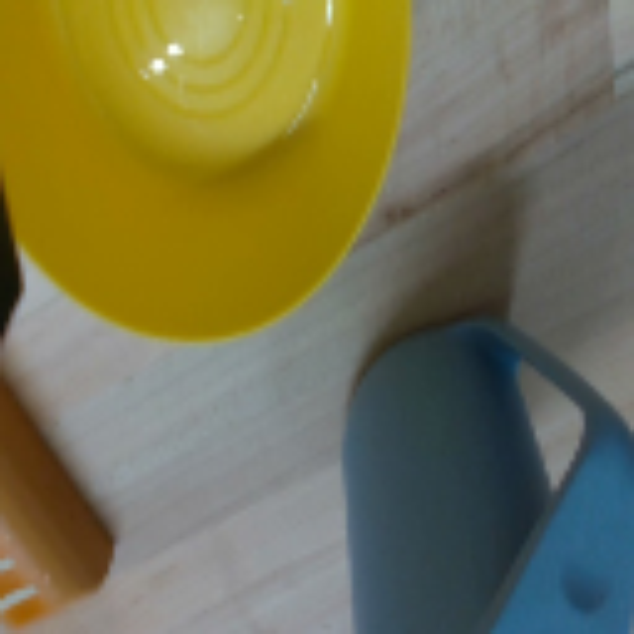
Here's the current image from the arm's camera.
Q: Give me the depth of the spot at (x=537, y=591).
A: Close to 150 mm.
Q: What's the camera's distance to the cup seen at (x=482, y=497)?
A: Estimated at 180 mm.
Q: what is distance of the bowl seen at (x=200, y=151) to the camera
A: 197 mm from the camera.
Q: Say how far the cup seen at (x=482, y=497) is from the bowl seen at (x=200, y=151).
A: That's roughly 118 mm.
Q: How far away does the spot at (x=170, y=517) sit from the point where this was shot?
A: I'd estimate 269 mm.
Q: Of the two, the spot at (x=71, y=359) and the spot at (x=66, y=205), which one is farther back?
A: The spot at (x=71, y=359) is the more distant one.
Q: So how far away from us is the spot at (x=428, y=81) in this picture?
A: It's about 195 mm away.
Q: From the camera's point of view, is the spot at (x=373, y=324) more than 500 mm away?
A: No.
